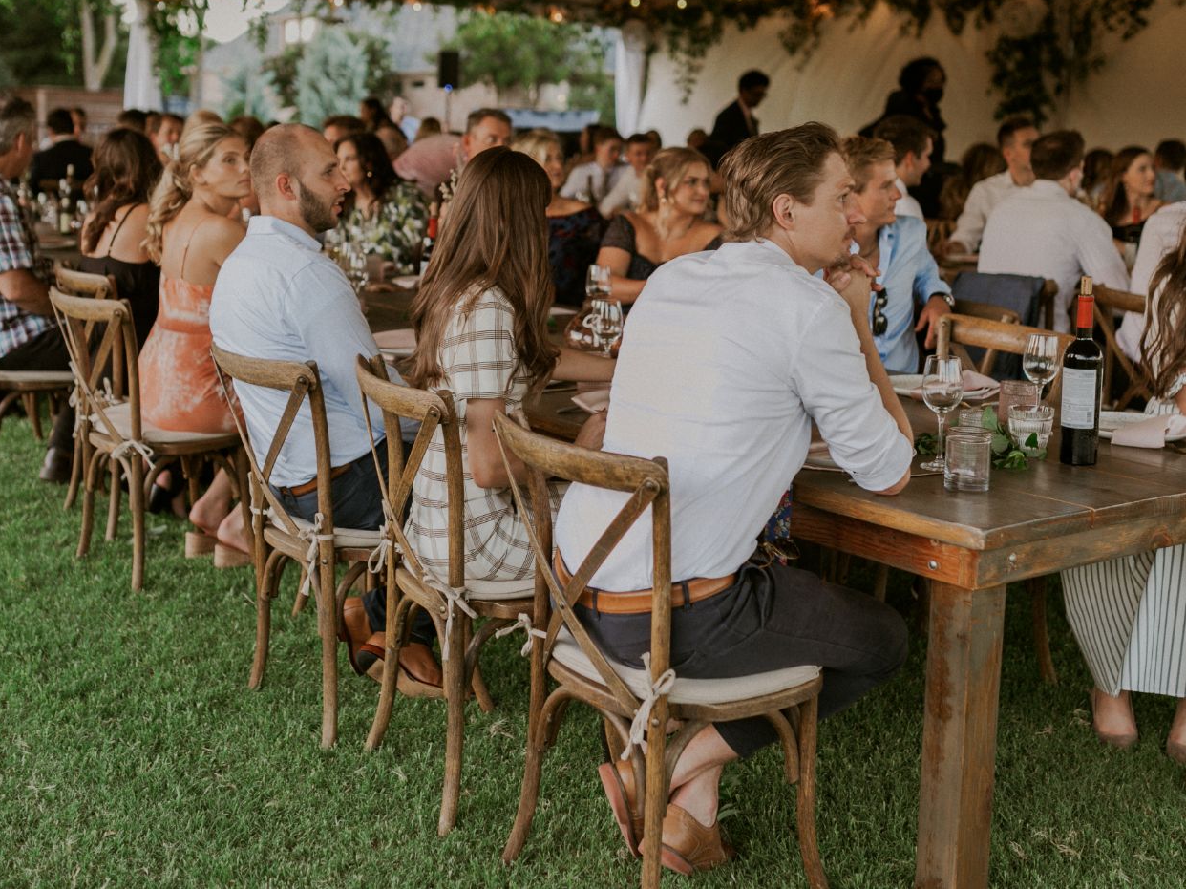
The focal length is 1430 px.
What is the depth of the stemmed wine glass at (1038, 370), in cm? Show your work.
Opposite edges: (1043, 333), (1039, 398)
Real size ≈ 13.3 cm
Size in the image = √((1043 − 1039)² + (398 − 333)²) = 65 px
Depth = focal length × real size / size in the image = 1430 × 13.3 / 65 = 292.6 cm
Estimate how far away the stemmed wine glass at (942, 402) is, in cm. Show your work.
Opposite edges: (938, 356), (938, 472)
Real size ≈ 21.6 cm
Size in the image = 472 − 356 = 116 px
Depth = focal length × real size / size in the image = 1430 × 21.6 / 116 = 266.3 cm
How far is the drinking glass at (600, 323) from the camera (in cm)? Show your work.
Opposite edges: (602, 298), (602, 353)
Real size ≈ 14.5 cm
Size in the image = 353 − 298 = 55 px
Depth = focal length × real size / size in the image = 1430 × 14.5 / 55 = 377.0 cm
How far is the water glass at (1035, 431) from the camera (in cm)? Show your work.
Opposite edges: (1036, 404), (1036, 457)
Real size ≈ 10.4 cm
Size in the image = 457 − 404 = 53 px
Depth = focal length × real size / size in the image = 1430 × 10.4 / 53 = 280.6 cm
